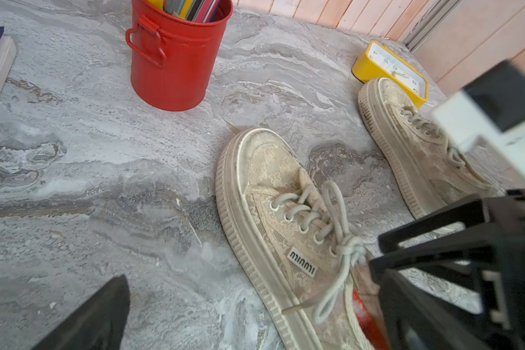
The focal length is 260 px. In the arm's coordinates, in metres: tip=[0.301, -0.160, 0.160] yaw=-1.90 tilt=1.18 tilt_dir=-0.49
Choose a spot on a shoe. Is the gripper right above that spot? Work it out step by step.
Shoe: at (296, 246)
Going straight down, the gripper lands at: (187, 327)
Offset right in the image ≈ 0.071 m
Offset up in the image ≈ 0.049 m
Image right, in the arm's axes = (cos(yaw), sin(yaw)) = (cos(-1.90), sin(-1.90)) = (-0.323, -0.946)
Image up, in the arm's axes = (-sin(yaw), cos(yaw)) = (0.946, -0.323)
Move = offset right × image right + offset up × image up = 0.071 × (-0.323, -0.946) + 0.049 × (0.946, -0.323) = (0.023, -0.083) m
Target = tip + move = (0.301, -0.160) + (0.023, -0.083) = (0.324, -0.243) m
Length of the move = √(0.023² + (-0.083)²) = 0.086 m
Lined up (within 0.02 m)? 0.086 ≥ 0.02, so no
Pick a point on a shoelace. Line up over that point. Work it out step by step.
Shoelace: at (348, 250)
Going straight down, the gripper lands at: (187, 327)
Offset right in the image ≈ 0.091 m
Offset up in the image ≈ 0.037 m
Image right, in the arm's axes = (cos(yaw), sin(yaw)) = (cos(-1.90), sin(-1.90)) = (-0.323, -0.946)
Image up, in the arm's axes = (-sin(yaw), cos(yaw)) = (0.946, -0.323)
Move = offset right × image right + offset up × image up = 0.091 × (-0.323, -0.946) + 0.037 × (0.946, -0.323) = (0.006, -0.098) m
Target = tip + move = (0.301, -0.160) + (0.006, -0.098) = (0.307, -0.258) m
Length of the move = √(0.006² + (-0.098)²) = 0.098 m
Lined up before moving (within 0.02 m)? 0.098 ≥ 0.02, so no
